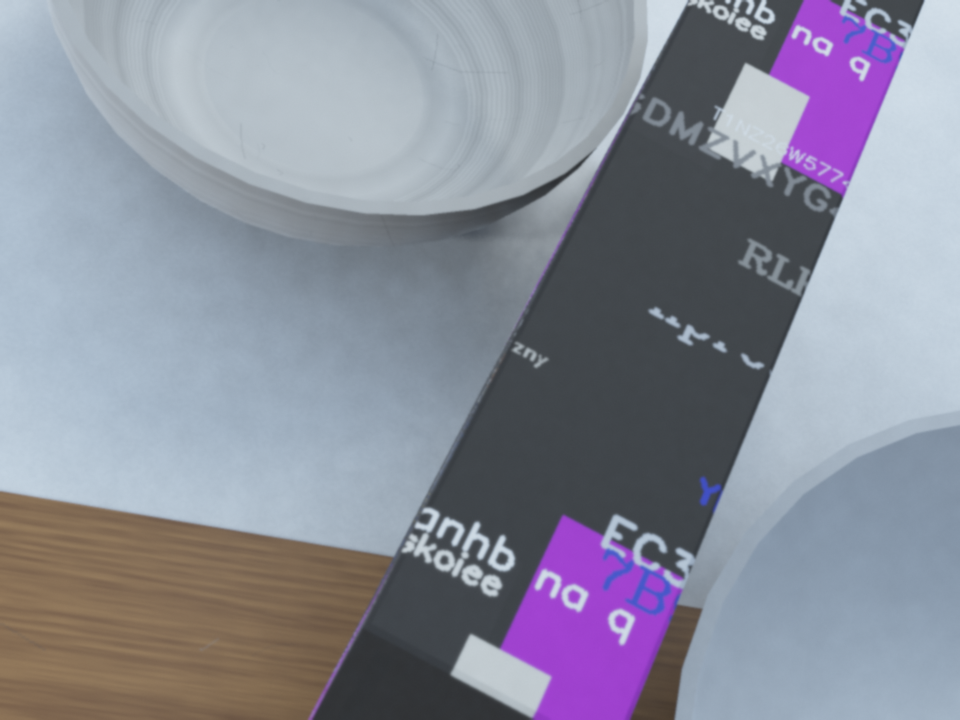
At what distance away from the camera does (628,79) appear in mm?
402

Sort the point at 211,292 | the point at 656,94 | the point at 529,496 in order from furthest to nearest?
the point at 211,292 > the point at 656,94 > the point at 529,496

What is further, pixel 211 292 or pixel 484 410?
pixel 211 292

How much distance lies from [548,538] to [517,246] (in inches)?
6.05

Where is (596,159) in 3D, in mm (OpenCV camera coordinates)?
(27, -46, 447)

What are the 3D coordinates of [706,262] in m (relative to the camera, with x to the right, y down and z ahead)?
(0.037, -0.016, 0.317)

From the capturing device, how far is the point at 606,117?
39.5 centimetres

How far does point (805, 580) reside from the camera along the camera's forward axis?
1.232 feet

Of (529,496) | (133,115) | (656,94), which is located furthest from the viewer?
(133,115)

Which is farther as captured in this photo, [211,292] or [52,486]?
[211,292]

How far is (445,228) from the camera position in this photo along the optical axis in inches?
14.92

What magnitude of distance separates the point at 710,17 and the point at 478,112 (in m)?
0.10

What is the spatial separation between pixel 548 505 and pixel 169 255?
0.474 ft

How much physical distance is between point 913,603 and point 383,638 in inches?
6.28

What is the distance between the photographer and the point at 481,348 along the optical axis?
1.351 ft

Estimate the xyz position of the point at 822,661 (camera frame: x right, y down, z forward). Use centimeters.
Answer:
(6.6, 5.8, 38.0)

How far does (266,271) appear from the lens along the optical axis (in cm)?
40.7

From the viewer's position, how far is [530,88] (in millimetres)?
433

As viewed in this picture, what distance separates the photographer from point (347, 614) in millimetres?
371

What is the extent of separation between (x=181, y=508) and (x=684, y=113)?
123mm

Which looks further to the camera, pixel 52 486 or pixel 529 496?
pixel 52 486

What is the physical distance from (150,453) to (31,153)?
0.07 metres

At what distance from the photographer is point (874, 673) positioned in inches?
15.25
